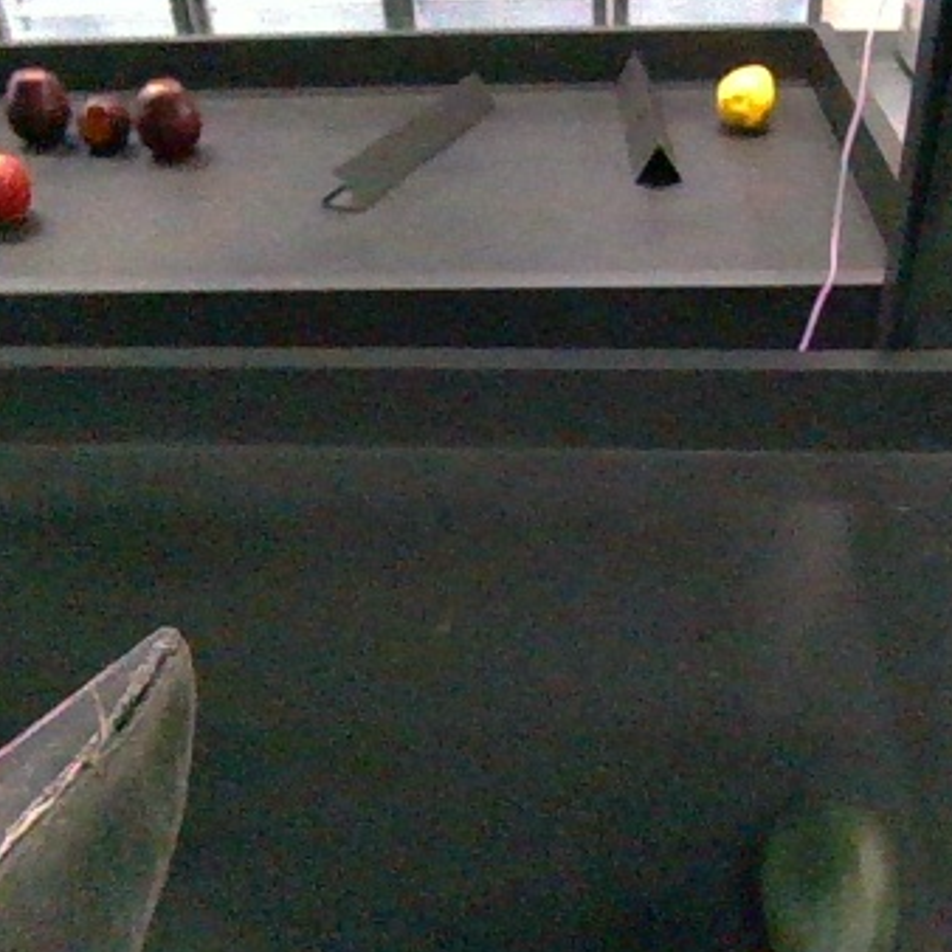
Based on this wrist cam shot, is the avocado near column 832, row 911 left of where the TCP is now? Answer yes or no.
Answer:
no
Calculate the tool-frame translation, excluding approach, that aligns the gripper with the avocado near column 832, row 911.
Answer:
right 10 centimeters, down 34 centimeters
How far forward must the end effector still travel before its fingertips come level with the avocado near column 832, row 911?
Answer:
22 centimeters
